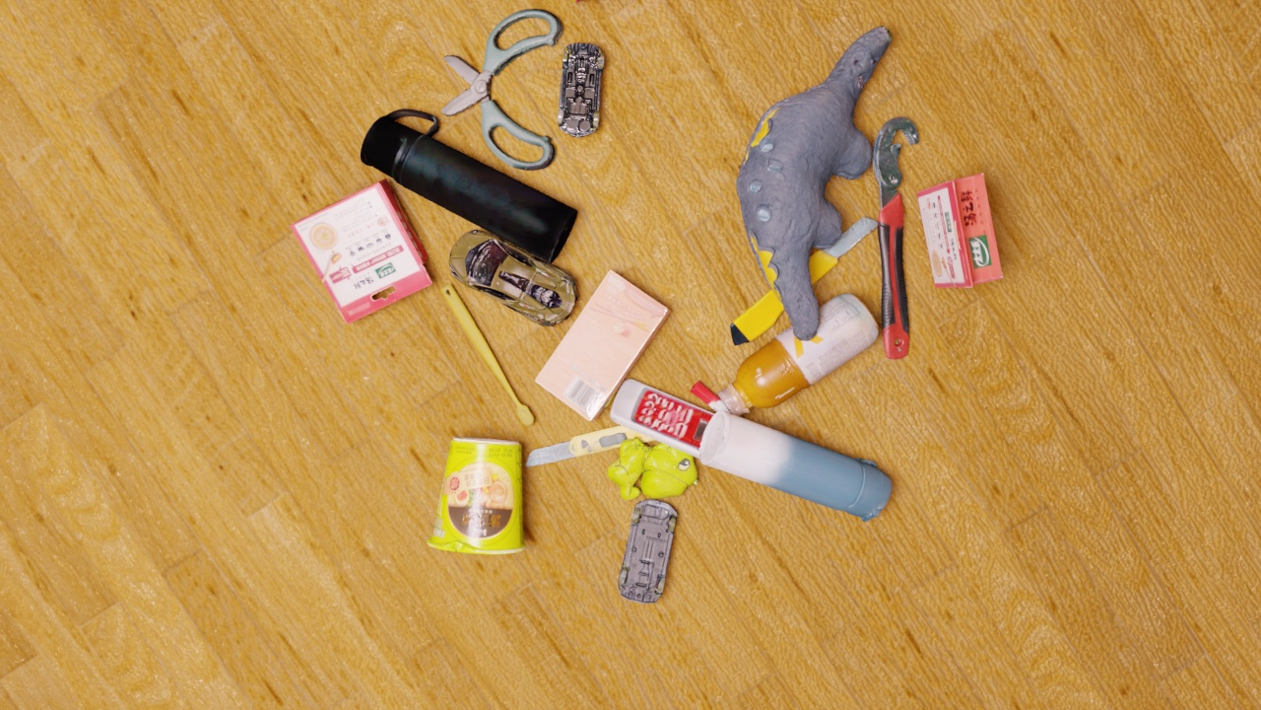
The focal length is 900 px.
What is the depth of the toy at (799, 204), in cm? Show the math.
Opposite edges: (886, 29), (791, 325)
True span across the line of sight: about 33.9 cm
Span in pixels = sqrt((886 - 791)^2 + (325 - 29)^2) = 311 px
Depth = focal length * true span / span in pixels = 900 * 33.9 / 311 = 98.1 cm
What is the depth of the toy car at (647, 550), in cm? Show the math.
Opposite edges: (657, 500), (637, 602)
True span across the line of sight: about 12.2 cm
Span in pixels = sqrt((657 - 637)^2 + (602 - 500)^2) = 104 px
Depth = focal length * true span / span in pixels = 900 * 12.2 / 104 = 105.6 cm
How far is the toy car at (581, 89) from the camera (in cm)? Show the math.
Opposite edges: (585, 42), (576, 136)
True span across the line of sight: about 10.7 cm
Span in pixels = sqrt((585 - 576)^2 + (136 - 42)^2) = 94 px
Depth = focal length * true span / span in pixels = 900 * 10.7 / 94 = 102.4 cm
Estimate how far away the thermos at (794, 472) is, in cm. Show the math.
Opposite edges: (703, 433), (890, 498)
True span across the line of sight: about 22.2 cm
Span in pixels = sqrt((890 - 703)^2 + (498 - 433)^2) = 198 px
Depth = focal length * true span / span in pixels = 900 * 22.2 / 198 = 100.9 cm
